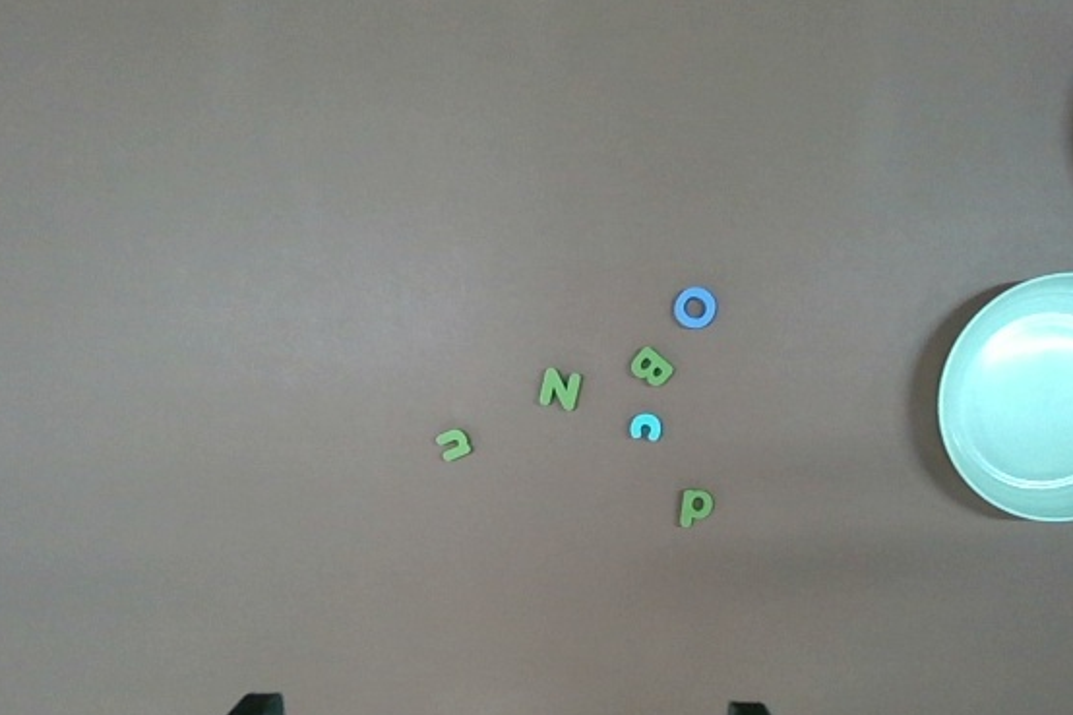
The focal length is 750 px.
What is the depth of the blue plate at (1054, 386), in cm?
60.6
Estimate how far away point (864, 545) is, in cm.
63.9
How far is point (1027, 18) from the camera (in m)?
0.589
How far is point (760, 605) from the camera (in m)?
0.648
